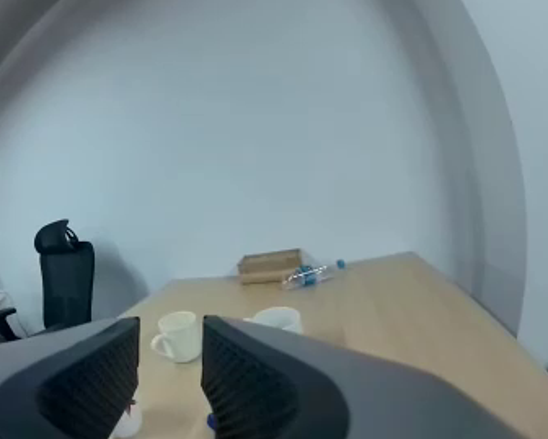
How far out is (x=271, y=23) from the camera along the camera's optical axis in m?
0.80

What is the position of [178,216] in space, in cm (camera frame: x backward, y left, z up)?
(-97.1, 38.9, 1.1)

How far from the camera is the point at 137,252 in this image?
102.4 centimetres

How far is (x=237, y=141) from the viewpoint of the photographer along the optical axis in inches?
35.10

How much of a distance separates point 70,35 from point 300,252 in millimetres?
1689

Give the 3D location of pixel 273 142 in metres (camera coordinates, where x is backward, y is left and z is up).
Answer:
(-0.877, -0.006, 0.270)

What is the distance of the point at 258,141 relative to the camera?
34.71 inches

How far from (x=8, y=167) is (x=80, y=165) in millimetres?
880

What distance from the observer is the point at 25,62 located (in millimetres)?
921

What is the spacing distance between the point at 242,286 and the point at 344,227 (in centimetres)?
40.3

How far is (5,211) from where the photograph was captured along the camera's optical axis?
112.1cm

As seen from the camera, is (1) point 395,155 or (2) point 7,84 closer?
(1) point 395,155

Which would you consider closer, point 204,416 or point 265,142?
point 204,416

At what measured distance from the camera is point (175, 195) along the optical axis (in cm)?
95.7

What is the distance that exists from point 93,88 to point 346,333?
55.86 inches

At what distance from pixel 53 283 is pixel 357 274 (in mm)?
1307

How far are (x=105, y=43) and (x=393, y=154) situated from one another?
1.38m

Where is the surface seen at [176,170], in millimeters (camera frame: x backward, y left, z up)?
(-937, 385, 201)

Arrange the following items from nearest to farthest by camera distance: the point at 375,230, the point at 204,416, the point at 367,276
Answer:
the point at 204,416 < the point at 367,276 < the point at 375,230

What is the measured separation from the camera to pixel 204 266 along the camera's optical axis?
0.99 metres

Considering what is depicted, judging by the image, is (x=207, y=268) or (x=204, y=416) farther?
(x=207, y=268)

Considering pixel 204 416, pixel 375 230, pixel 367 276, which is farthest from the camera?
pixel 375 230

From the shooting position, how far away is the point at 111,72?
889 mm
